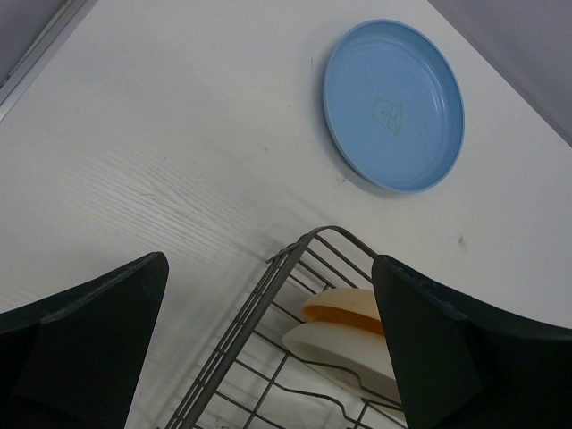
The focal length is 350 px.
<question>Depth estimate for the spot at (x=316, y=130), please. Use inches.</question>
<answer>14.9</answer>
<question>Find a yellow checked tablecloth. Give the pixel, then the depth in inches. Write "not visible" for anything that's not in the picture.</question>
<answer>not visible</answer>
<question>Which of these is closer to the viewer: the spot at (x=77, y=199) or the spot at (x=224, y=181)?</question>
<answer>spot at (x=77, y=199)</answer>
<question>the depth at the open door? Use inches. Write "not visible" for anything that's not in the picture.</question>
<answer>not visible</answer>
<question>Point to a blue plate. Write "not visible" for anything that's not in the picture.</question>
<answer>(x=393, y=106)</answer>
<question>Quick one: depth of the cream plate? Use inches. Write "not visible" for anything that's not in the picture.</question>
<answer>8.7</answer>
